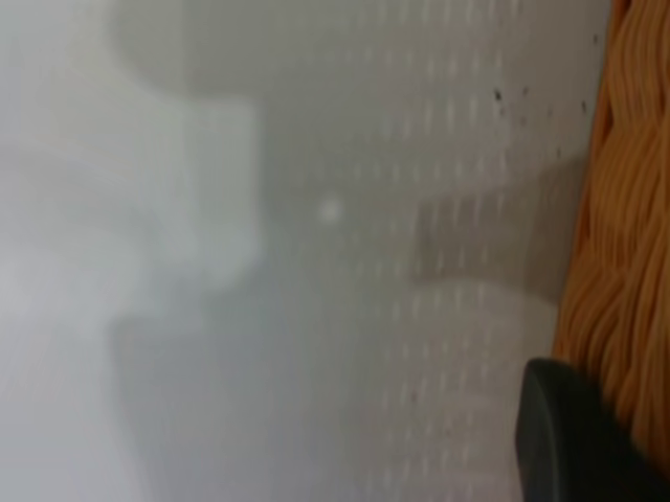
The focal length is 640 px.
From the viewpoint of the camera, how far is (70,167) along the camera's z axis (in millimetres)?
160

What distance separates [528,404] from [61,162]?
12.2 cm

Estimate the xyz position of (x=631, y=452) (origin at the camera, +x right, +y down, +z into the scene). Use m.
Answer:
(0.043, 0.029, 0.096)

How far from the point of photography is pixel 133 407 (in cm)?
17.5

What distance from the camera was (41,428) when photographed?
17.5 cm

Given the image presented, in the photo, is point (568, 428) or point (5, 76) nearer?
point (568, 428)

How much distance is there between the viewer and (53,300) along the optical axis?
167 millimetres

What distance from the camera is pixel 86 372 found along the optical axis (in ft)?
0.56

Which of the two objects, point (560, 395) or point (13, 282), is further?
point (13, 282)

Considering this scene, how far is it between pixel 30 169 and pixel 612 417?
14.1 cm

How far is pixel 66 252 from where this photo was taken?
16.5 centimetres

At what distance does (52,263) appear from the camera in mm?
165

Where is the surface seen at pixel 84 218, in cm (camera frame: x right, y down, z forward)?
(-6.5, -1.0, 16.3)

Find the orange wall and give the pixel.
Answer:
[627, 208]

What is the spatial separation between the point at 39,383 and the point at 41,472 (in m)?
0.03

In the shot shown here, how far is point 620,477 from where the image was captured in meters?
0.09
